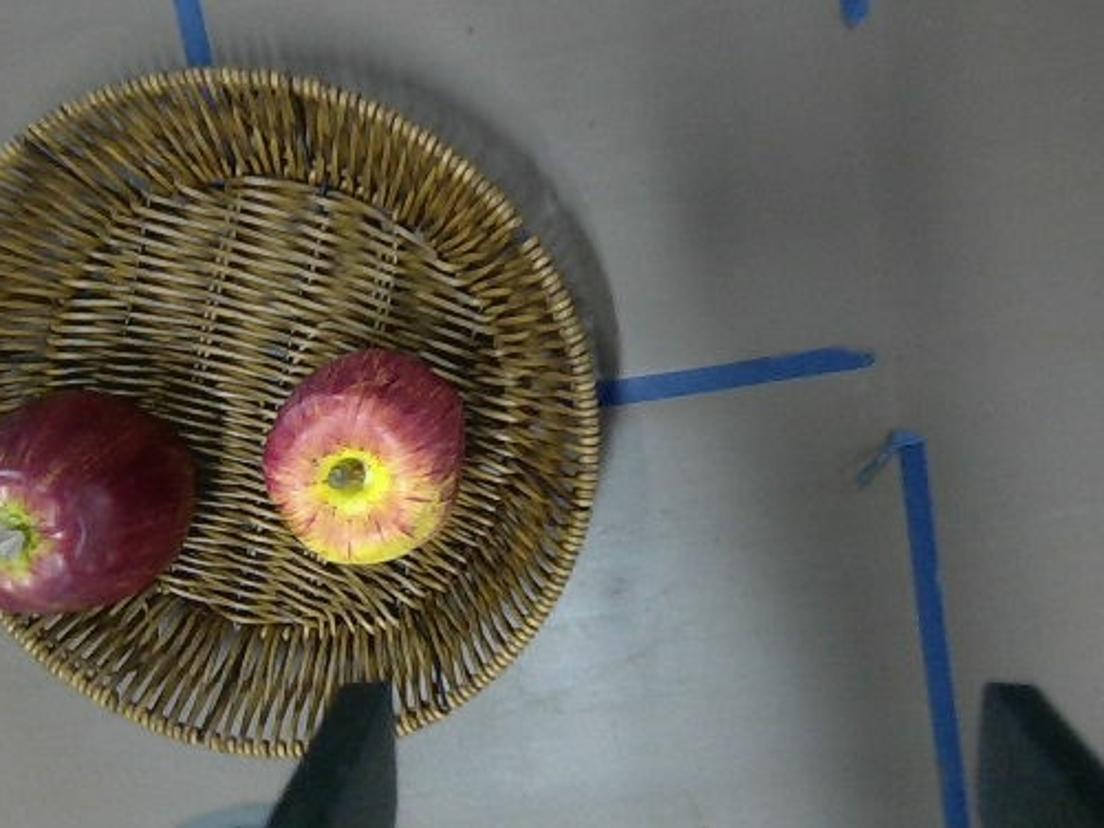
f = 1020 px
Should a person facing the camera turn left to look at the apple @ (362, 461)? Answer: no
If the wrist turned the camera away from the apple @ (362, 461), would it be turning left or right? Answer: right
